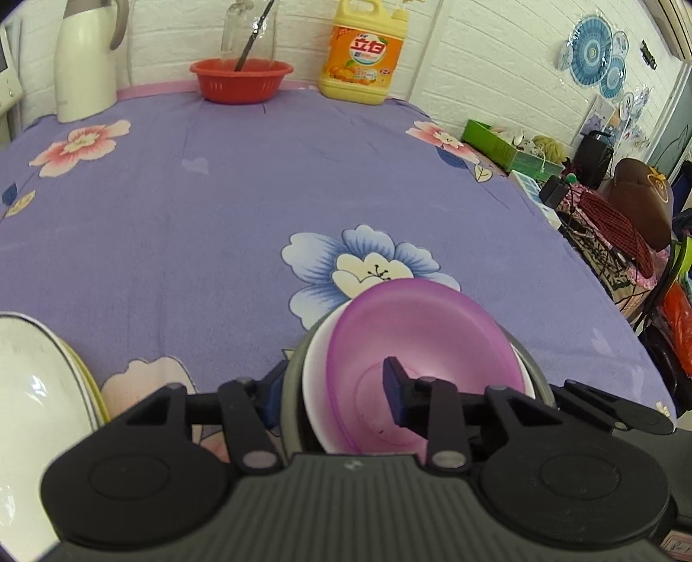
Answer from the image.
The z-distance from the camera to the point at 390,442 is 0.14 metres.
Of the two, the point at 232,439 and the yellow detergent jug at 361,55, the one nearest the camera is the point at 232,439.
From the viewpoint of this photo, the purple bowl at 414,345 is 0.17 metres away.
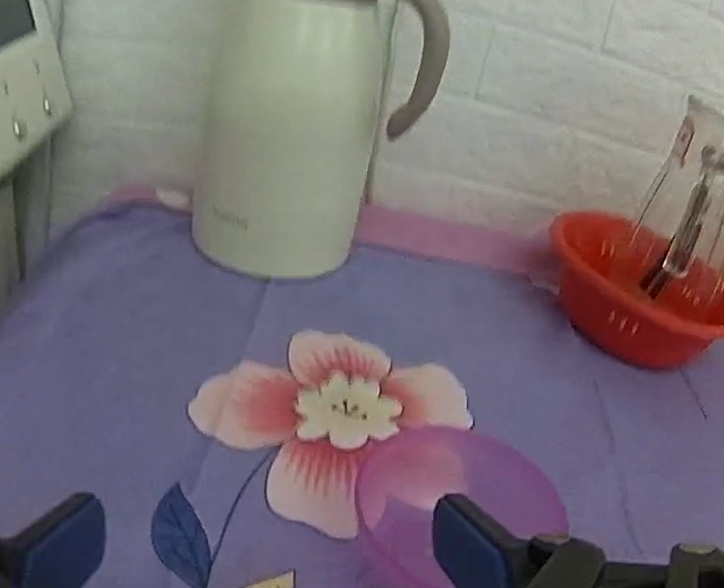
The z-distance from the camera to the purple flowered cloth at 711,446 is 0.43 metres.
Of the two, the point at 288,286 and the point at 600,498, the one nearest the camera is the point at 600,498.
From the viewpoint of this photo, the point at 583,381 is 0.46 metres away.
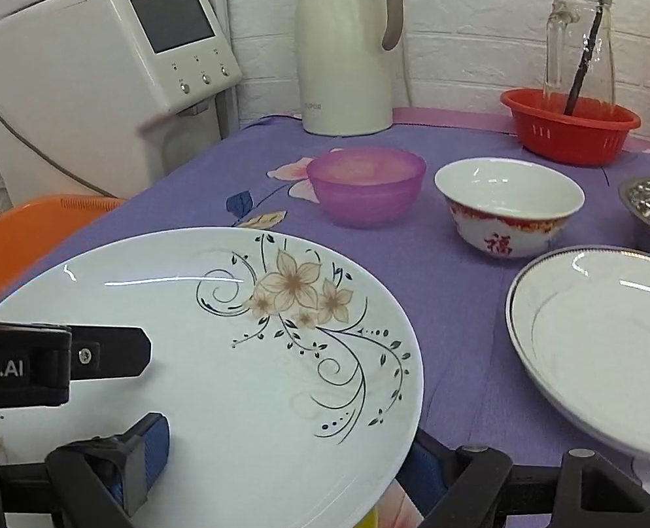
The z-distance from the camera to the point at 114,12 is 0.55 metres.
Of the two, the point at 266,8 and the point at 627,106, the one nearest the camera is the point at 627,106.
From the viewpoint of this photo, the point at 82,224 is 0.75 metres away.
